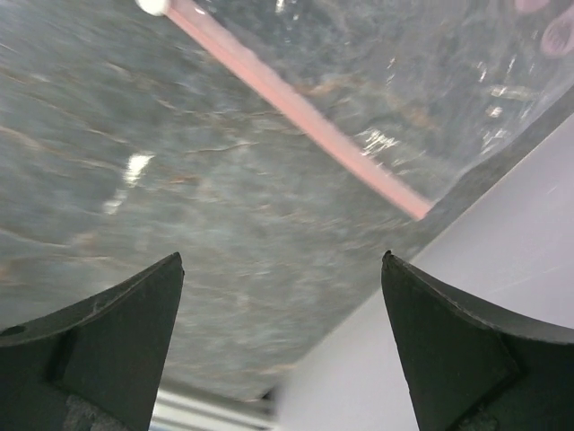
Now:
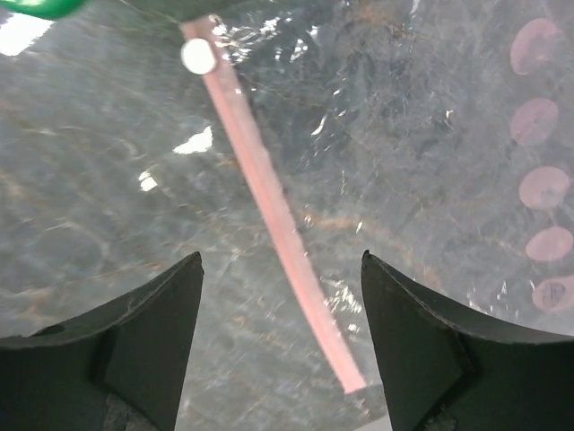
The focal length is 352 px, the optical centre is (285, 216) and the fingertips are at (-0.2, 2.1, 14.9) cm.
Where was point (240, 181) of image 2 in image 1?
[229, 74]
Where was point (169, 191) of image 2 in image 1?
[168, 103]
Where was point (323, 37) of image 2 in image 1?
out of view
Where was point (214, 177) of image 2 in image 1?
[203, 76]
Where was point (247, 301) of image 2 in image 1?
[267, 188]
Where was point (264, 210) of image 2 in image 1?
[268, 97]
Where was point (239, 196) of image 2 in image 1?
[231, 87]
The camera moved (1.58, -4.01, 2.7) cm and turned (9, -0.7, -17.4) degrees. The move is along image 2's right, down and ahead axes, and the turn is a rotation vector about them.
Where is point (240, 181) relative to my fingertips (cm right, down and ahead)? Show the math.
In image 1: (229, 74)
Lens distortion: small
Without the rotation = (229, 74) rotated by (-9, 0.7, 17.4) degrees = (271, 125)
Parallax in y = 125 − 181 = -56 px
Pixels from centre = 125 − 216 = -91 px
Depth = (focal length × move down − pixels from centre × move ahead) / parallax = (352 × (-4.01) − (-91) × 2.7) / (-56) = (-1411.52 − (-245.7)) / (-56) = -1165.82 / (-56) = 20.8 cm
Right of the camera = (x − centre x) × depth / focal length = (240 − 285) × 20.8 / 352 = -2.7 cm
Down from the camera = (y − centre y) × depth / focal length = (181 − 216) × 20.8 / 352 = -2.1 cm
From the fingertips = (right, down, depth) − fingertips = (-2.7, -2.1, 20.8) − (-0.2, 2.1, 14.9) = (-2.5, -4.2, 5.9) cm
Would closing now pinch that exact spot? no
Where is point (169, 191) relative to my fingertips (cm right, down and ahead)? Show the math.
In image 1: (168, 103)
Lens distortion: small
Without the rotation = (168, 103) rotated by (-9, 0.7, 17.4) degrees = (207, 134)
Parallax in y = 134 − 191 = -57 px
Pixels from centre = 134 − 216 = -82 px
Depth = (focal length × move down − pixels from centre × move ahead) / parallax = (352 × (-4.01) − (-82) × 2.7) / (-57) = (-1411.52 − (-221.4)) / (-57) = -1190.12 / (-57) = 20.9 cm
Right of the camera = (x − centre x) × depth / focal length = (169 − 285) × 20.9 / 352 = -6.9 cm
Down from the camera = (y − centre y) × depth / focal length = (191 − 216) × 20.9 / 352 = -1.5 cm
From the fingertips = (right, down, depth) − fingertips = (-6.9, -1.5, 20.9) − (-0.2, 2.1, 14.9) = (-6.7, -3.6, 6.0) cm
Would closing now pinch that exact spot? no
